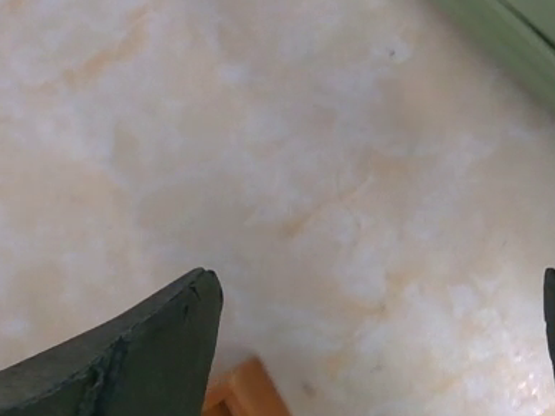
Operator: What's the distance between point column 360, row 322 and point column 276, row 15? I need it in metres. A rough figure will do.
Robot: approx 0.16 m
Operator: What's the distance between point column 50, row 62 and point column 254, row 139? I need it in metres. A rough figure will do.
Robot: approx 0.12 m
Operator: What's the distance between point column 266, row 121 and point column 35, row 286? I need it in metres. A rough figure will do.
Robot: approx 0.15 m
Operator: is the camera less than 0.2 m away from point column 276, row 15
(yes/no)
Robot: no
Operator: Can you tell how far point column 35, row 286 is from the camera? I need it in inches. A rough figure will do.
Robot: Estimated at 14 in.
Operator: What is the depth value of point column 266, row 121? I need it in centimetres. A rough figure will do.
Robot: Roughly 32 cm.
